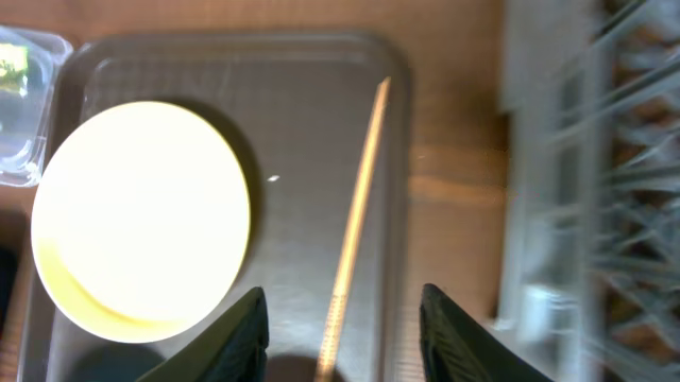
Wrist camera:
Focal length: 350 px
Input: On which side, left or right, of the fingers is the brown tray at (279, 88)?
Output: left
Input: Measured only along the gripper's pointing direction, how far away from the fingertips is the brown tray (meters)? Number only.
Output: 0.215
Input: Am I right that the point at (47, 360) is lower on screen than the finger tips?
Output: yes
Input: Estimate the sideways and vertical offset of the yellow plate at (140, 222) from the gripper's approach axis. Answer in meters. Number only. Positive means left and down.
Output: +0.163, +0.071
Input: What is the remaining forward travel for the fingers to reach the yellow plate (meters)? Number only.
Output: 0.173
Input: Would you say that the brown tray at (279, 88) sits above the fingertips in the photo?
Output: yes
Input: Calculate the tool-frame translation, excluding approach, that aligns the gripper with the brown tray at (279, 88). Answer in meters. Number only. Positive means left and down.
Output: +0.047, -0.030
